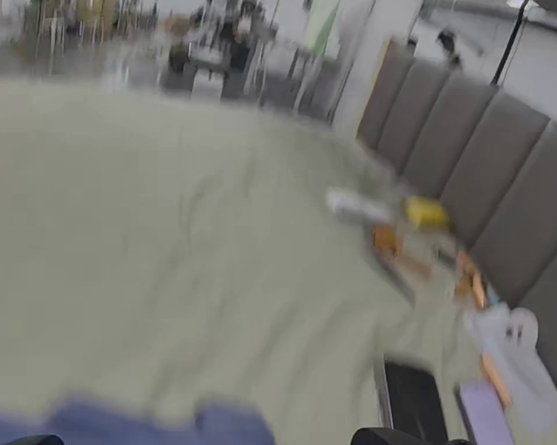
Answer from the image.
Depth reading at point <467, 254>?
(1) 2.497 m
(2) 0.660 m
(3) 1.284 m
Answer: 2
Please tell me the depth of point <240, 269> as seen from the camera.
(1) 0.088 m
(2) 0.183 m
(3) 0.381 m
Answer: 3
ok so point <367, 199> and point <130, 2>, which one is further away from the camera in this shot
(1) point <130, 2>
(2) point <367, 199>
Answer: 1
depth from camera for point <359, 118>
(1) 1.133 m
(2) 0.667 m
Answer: 1
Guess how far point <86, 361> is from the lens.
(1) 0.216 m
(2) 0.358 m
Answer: 1
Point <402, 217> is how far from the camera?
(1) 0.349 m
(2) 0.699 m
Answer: 2
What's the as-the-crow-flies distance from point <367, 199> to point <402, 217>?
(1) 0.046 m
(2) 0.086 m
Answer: 2
